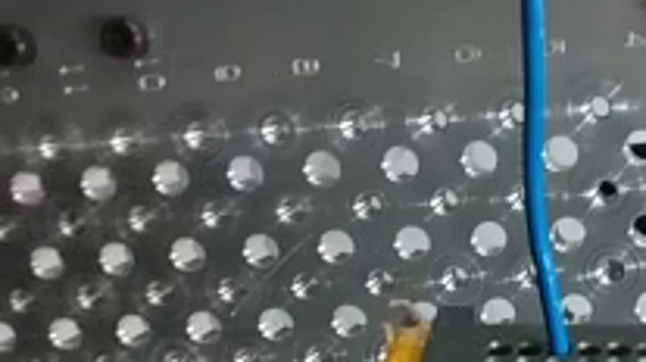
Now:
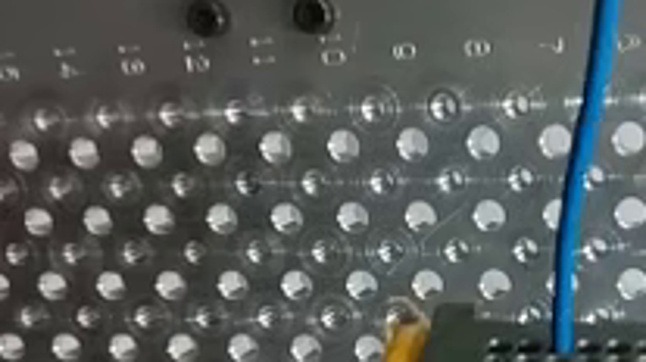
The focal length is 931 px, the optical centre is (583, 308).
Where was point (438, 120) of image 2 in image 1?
[270, 144]
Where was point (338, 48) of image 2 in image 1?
[157, 72]
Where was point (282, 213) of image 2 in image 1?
[110, 255]
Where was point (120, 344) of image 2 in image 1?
out of view
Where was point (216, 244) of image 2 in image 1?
[41, 293]
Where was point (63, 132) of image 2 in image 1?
out of view
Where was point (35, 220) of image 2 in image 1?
out of view
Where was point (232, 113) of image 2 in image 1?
[46, 149]
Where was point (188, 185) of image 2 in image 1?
[7, 229]
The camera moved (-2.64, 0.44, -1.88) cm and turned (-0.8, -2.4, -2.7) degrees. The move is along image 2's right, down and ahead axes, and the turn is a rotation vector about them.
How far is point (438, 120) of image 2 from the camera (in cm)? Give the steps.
Match in image 1: (270, 144)
Lens distortion: small
Corrected for the turn = (270, 144) rotated by (0.8, 2.4, 2.7) degrees = (320, 119)
Shift in x = 320 - 438 = -118 px
Pixels from centre = 320 - 583 = -263 px
Depth = (focal length · move right - pixels from centre · move ahead) / shift = (931 · (-2.64) - (-263) · (-1.88)) / (-118) = (-2457.84 - 494.44) / (-118) = -2952.28 / (-118) = 25.0 cm
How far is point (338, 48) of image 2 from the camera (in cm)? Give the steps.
Match in image 1: (157, 72)
Lens distortion: small
Corrected for the turn = (157, 72) rotated by (0.8, 2.4, 2.7) degrees = (213, 44)
Shift in x = 213 - 338 = -125 px
Pixels from centre = 213 - 583 = -370 px
Depth = (focal length · move right - pixels from centre · move ahead) / shift = (931 · (-2.64) - (-370) · (-1.88)) / (-125) = (-2457.84 - 695.6) / (-125) = -3153.44 / (-125) = 25.2 cm
